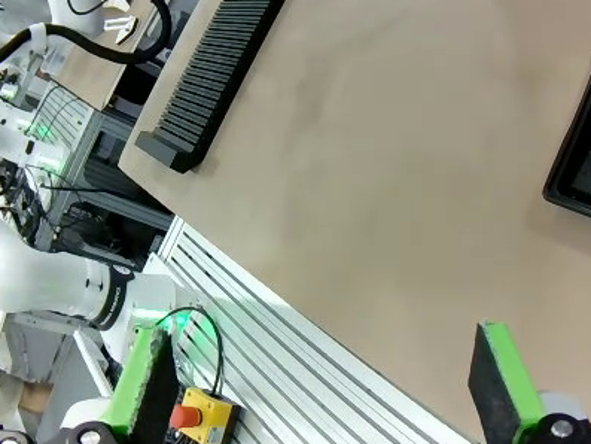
Looking through the camera, the rack at (231, 39) is about eighty-eight centimetres away.
Looking through the camera, the point at (216, 432) is about eighty centimetres away.
Looking through the camera, the point at (459, 261) is about forty-eight centimetres away.
Looking through the camera, the point at (168, 148) is about eighty-six centimetres away.
Looking through the camera, the point at (79, 60) is about two hundred twenty-five centimetres away.
